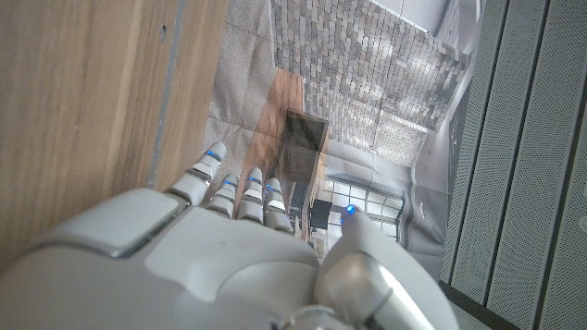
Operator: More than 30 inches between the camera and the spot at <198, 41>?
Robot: nope
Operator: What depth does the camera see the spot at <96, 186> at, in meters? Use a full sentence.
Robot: The spot at <96, 186> sits 0.141 meters from the camera.
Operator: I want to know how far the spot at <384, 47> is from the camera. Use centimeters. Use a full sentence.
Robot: In this image, the depth of the spot at <384, 47> is roughly 64.3 centimeters.
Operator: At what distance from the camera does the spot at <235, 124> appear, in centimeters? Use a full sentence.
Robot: The spot at <235, 124> appears at a camera distance of 52.2 centimeters.
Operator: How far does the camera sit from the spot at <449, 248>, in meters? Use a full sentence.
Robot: Measured from the camera, the spot at <449, 248> is 1.388 meters away.
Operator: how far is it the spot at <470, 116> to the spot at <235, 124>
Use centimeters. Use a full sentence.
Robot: Taking depth into account, the spot at <470, 116> and the spot at <235, 124> are 161.7 centimeters apart.
